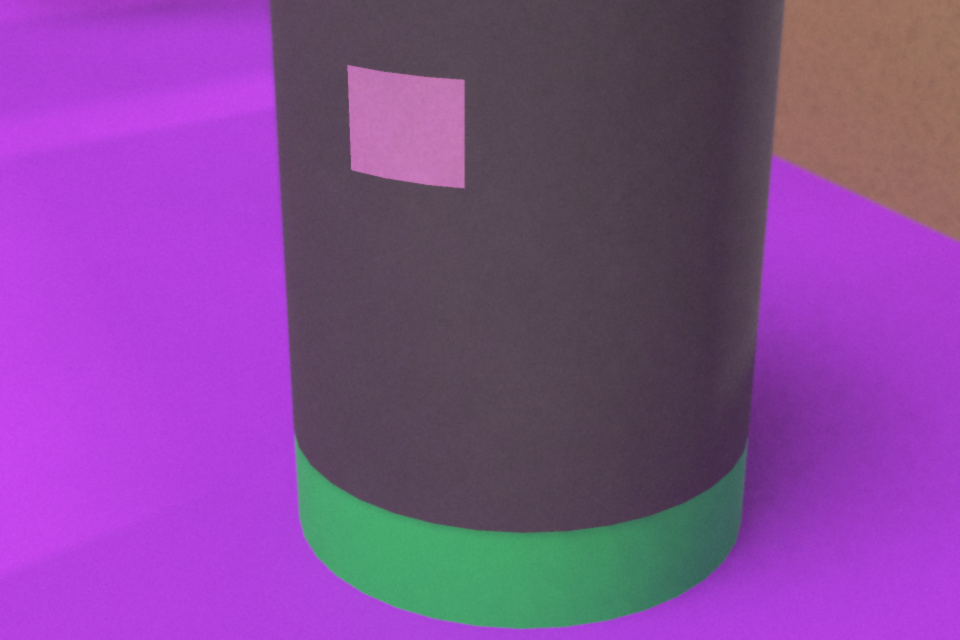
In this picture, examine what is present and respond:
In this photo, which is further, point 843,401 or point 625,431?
point 843,401

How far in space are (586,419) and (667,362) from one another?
0.01m

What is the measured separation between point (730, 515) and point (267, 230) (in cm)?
16.1

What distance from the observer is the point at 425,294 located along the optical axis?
180mm

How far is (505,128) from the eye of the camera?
169 mm

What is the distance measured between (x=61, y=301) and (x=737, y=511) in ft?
0.50

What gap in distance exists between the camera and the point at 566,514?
0.623ft

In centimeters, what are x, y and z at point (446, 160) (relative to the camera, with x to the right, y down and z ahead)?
(-0.4, -1.9, 17.2)

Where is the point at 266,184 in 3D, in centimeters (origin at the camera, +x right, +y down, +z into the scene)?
(-5.4, -3.4, 36.9)

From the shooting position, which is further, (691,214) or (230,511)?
(230,511)

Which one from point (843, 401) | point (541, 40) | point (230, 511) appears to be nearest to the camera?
point (541, 40)

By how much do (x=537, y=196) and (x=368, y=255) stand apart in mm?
24

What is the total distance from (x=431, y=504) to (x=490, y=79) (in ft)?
0.19

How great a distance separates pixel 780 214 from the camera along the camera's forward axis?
34.9cm

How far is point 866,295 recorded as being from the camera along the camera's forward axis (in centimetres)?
30.3

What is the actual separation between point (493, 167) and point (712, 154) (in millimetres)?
28

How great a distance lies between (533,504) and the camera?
18.9 cm

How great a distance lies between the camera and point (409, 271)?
7.08 inches

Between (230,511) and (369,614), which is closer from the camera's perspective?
(369,614)

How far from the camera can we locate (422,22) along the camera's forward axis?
6.56 inches

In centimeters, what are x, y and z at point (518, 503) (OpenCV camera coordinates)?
(0.5, 2.4, 18.9)

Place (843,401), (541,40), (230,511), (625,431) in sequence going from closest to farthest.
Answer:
(541,40) < (625,431) < (230,511) < (843,401)

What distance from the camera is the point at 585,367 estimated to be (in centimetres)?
18.2
